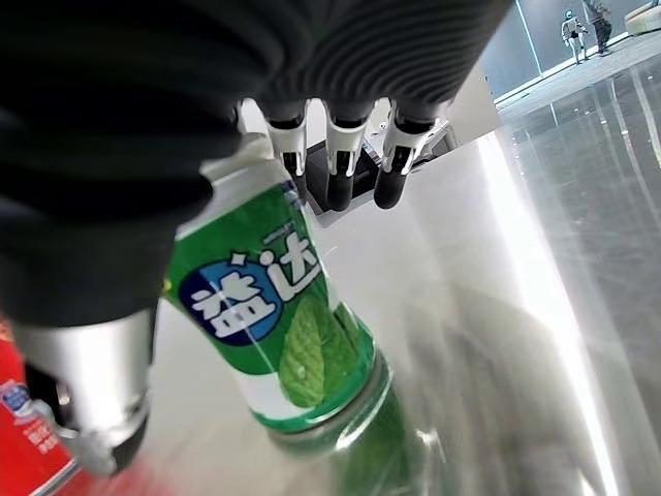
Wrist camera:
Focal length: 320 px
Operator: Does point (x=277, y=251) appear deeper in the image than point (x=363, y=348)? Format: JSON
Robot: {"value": false}
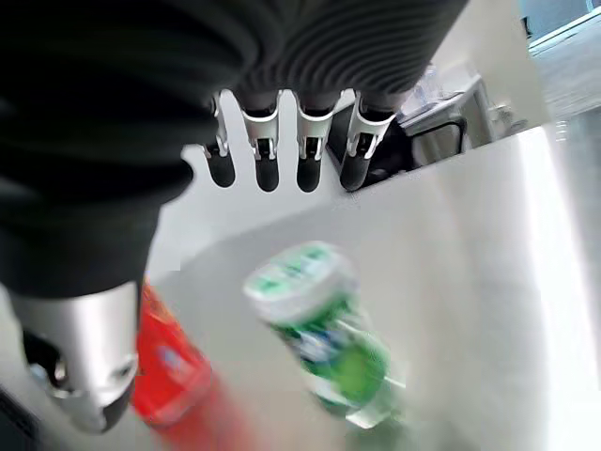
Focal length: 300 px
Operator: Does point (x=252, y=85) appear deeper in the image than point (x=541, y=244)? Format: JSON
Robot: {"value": false}
